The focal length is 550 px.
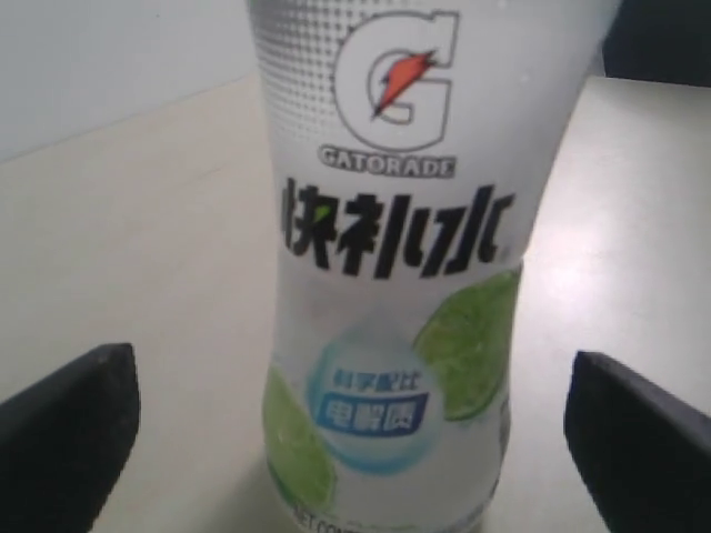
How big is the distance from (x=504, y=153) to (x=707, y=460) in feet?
0.172

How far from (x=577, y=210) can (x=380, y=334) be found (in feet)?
0.936

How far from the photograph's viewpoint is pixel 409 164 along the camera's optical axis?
0.090m

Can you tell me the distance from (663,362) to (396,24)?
207mm

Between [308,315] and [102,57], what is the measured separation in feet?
1.423

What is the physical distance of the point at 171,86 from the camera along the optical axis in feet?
1.789

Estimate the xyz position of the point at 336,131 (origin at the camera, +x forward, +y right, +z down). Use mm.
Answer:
(90, -3, -18)

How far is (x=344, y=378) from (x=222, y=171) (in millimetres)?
320

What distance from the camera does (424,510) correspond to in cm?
13.1

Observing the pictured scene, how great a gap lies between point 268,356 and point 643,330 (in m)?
0.165

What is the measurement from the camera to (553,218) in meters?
0.346

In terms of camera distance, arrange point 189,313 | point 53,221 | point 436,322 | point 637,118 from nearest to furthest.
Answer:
1. point 436,322
2. point 189,313
3. point 53,221
4. point 637,118

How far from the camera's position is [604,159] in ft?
1.460

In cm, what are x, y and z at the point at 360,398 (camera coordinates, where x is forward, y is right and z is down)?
(11.9, 0.2, 3.4)

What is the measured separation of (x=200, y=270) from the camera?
0.938ft

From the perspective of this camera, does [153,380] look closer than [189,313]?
Yes

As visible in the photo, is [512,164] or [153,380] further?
[153,380]

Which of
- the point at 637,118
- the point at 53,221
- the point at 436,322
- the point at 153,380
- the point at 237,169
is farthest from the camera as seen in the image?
the point at 637,118

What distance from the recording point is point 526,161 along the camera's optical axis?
0.317ft

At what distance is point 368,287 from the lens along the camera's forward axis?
0.105m

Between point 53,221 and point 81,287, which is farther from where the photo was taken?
point 53,221

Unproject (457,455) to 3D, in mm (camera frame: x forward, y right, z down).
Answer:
(127, 24, 50)

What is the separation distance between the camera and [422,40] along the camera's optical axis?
7.9 cm
